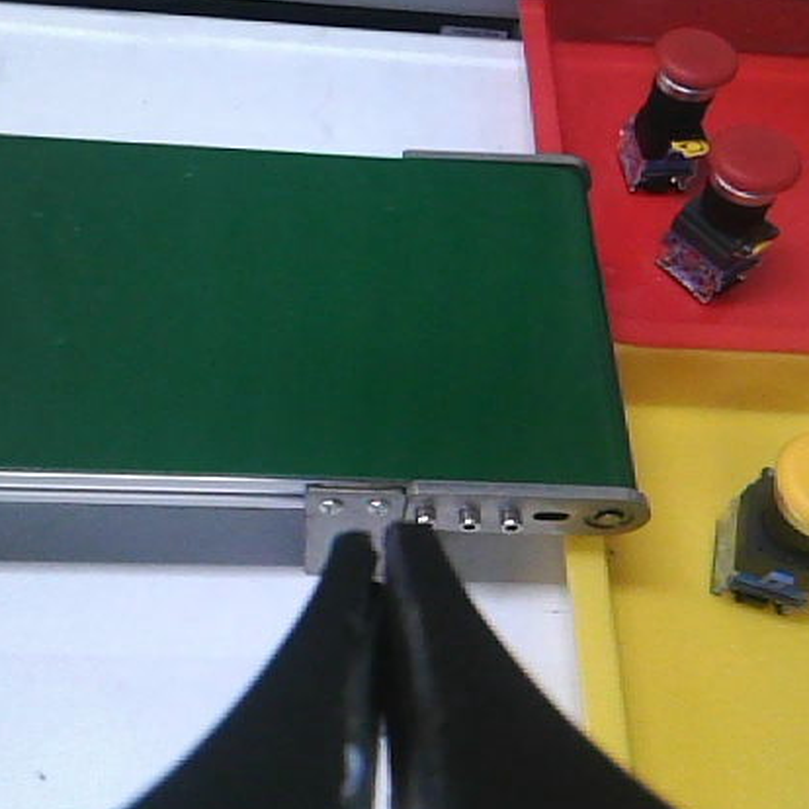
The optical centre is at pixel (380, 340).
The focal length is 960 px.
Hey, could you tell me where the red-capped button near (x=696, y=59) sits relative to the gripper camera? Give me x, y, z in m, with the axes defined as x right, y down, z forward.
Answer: (0.143, -0.127, 0.439)
